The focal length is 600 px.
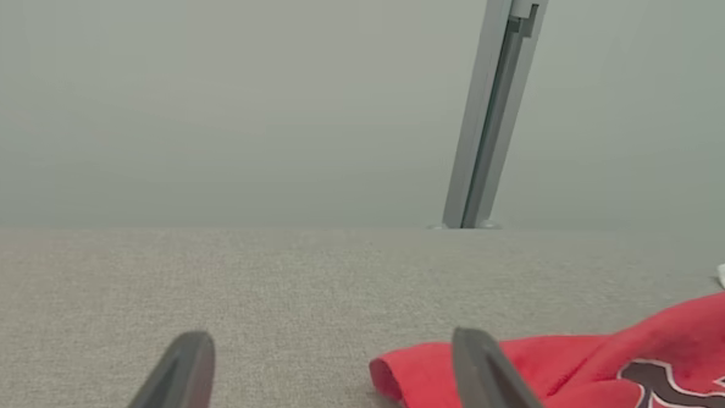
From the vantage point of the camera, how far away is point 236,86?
2.131 ft

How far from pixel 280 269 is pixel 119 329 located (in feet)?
0.343

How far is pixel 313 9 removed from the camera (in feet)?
2.094

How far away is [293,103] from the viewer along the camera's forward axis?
2.210 ft

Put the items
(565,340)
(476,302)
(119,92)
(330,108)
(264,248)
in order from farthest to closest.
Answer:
(330,108) → (119,92) → (264,248) → (476,302) → (565,340)

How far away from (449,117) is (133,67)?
35.2 cm

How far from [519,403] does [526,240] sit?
0.379 metres

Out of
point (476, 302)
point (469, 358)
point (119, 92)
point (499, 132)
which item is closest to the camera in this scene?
point (469, 358)

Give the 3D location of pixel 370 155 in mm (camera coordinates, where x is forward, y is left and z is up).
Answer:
(723, -8, 55)

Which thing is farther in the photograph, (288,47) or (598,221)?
(598,221)

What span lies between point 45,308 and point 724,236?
1.709ft

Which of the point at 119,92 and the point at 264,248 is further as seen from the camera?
the point at 119,92

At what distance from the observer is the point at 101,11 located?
586 mm

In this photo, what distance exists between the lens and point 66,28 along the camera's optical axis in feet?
1.917

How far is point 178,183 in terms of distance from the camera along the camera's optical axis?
2.222ft

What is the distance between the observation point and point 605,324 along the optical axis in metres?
0.337

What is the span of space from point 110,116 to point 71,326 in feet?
1.291

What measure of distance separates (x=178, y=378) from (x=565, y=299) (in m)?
0.311

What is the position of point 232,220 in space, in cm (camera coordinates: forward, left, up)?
(71.0, 15.3, -2.1)

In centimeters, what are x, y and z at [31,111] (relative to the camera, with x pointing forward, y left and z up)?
(60.5, 33.3, 9.2)

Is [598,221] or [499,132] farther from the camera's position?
[598,221]

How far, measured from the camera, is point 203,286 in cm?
33.2

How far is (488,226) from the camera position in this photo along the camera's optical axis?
815 mm
